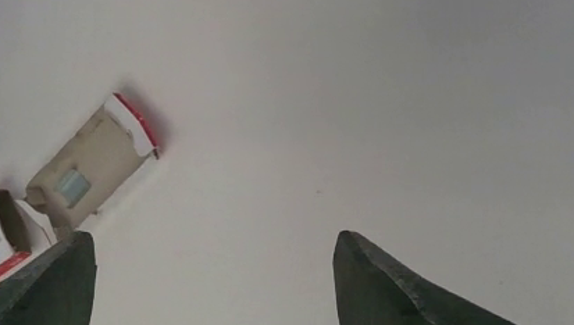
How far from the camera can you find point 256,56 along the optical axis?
0.26 metres

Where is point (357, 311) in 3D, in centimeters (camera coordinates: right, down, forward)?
(1.4, 3.1, 12.5)

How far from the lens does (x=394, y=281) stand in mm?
110

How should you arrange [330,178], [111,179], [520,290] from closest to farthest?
[520,290] < [330,178] < [111,179]

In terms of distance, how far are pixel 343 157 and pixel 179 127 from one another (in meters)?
0.08

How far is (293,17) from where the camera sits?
256mm

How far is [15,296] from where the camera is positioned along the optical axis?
0.09m

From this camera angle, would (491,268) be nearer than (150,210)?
Yes

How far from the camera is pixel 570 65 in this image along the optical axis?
0.22 metres

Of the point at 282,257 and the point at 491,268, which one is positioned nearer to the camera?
the point at 491,268

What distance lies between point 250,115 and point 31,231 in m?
0.13

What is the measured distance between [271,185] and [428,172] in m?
0.06

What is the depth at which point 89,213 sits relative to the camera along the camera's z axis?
0.27 metres

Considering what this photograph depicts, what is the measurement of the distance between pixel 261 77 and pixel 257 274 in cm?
8.4

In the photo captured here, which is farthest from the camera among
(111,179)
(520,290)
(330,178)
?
(111,179)

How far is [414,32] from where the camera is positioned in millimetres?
239

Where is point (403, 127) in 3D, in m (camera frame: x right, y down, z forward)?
(0.044, -0.014, 0.238)

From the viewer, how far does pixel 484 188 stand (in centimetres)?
22.7

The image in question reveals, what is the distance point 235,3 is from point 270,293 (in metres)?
0.13

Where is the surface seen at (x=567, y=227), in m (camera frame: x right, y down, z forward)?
(0.096, 0.022, 0.217)

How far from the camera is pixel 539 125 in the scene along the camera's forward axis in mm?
223

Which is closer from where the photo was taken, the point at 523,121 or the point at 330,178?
the point at 523,121
